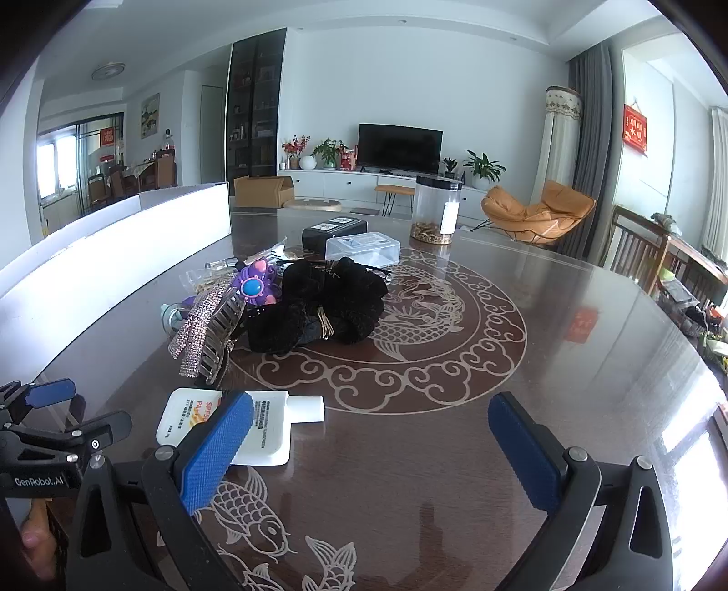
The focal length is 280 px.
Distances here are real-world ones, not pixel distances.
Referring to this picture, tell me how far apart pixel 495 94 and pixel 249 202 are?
2919mm

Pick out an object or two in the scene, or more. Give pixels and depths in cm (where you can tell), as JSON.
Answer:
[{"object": "clear lidded box", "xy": [361, 247]}, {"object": "clear jar", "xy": [434, 211]}, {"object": "dark glossy table", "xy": [568, 341], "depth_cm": 26.2}, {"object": "black box", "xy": [334, 229], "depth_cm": 39.7}]

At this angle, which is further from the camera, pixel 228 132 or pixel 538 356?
pixel 228 132

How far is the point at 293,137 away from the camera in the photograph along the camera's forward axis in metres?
2.745

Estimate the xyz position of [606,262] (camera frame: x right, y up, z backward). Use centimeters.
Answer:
(203.5, 43.3, -172.2)

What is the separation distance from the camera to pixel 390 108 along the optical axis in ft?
7.837

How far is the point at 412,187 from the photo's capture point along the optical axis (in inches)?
101.07

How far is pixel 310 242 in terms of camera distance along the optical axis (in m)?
0.403

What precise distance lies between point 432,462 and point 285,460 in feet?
0.282

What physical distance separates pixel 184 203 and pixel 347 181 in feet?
8.805

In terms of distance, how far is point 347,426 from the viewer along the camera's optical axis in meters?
0.170

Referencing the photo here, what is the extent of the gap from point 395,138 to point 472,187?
37.37 inches

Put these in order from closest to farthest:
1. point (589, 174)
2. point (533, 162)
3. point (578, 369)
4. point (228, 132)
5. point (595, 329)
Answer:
point (578, 369) < point (595, 329) < point (589, 174) < point (533, 162) < point (228, 132)

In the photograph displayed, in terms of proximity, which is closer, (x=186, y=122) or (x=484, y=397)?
(x=484, y=397)

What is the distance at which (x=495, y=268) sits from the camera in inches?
16.35

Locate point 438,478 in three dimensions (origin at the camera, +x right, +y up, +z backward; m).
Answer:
(0.041, -0.097, -0.140)

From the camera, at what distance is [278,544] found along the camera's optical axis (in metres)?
0.099

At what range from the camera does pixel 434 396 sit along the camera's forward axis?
195 millimetres
